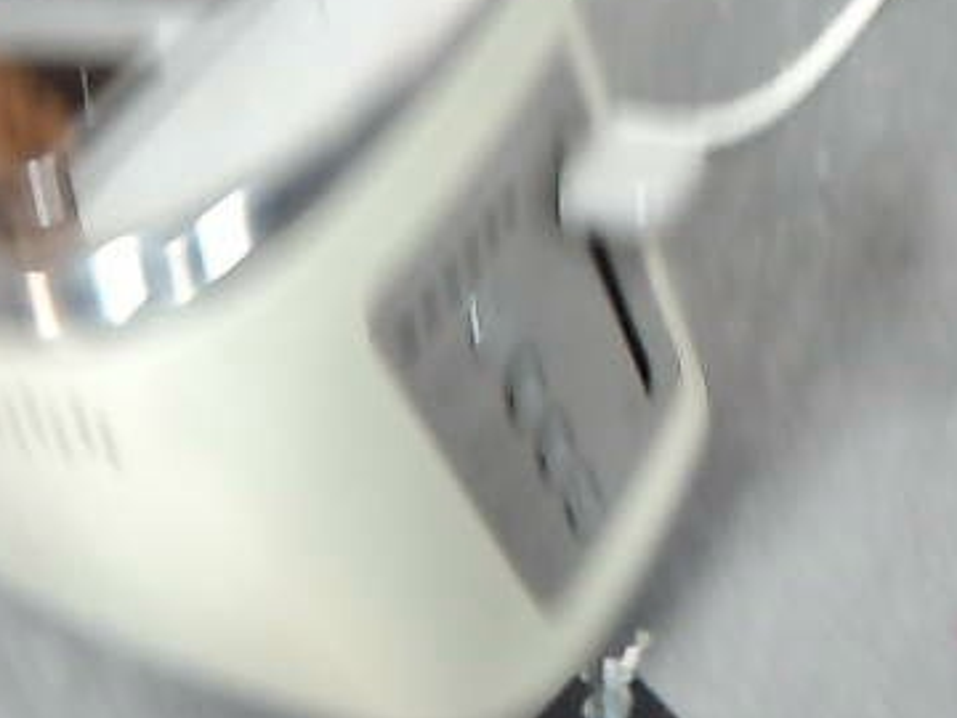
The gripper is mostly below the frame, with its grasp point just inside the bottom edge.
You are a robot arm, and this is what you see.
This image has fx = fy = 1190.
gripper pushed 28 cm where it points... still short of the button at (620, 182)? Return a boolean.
false
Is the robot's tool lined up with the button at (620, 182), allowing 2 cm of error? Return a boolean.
false
